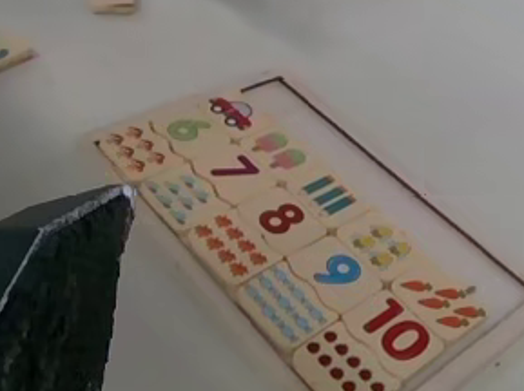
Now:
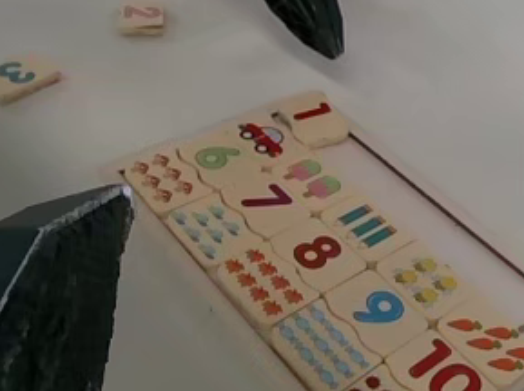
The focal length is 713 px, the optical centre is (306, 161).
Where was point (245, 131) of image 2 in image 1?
[215, 105]
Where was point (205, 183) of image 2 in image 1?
[177, 154]
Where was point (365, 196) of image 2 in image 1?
[328, 167]
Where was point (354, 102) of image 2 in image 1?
[320, 78]
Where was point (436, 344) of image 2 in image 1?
[389, 303]
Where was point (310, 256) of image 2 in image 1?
[275, 222]
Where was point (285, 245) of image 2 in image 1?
[251, 211]
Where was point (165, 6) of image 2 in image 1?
out of view
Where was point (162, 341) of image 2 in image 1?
[134, 301]
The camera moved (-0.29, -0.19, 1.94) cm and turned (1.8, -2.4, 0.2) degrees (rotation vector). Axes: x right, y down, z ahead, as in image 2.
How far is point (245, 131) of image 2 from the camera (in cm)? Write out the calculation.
In image 1: (215, 105)
Lens distortion: small
Without the rotation = (215, 105) rotated by (-1.8, 2.4, -0.2) degrees = (245, 128)
Shift in y = 128 - 131 = -3 px, too small to triangulate
Depth ≈ 35.5 cm
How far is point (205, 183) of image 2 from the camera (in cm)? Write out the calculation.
In image 1: (177, 154)
Lens distortion: small
Without the rotation = (177, 154) rotated by (-1.8, 2.4, -0.2) degrees = (208, 177)
Shift in y = 177 - 183 = -6 px, too small to triangulate
Depth ≈ 32.4 cm
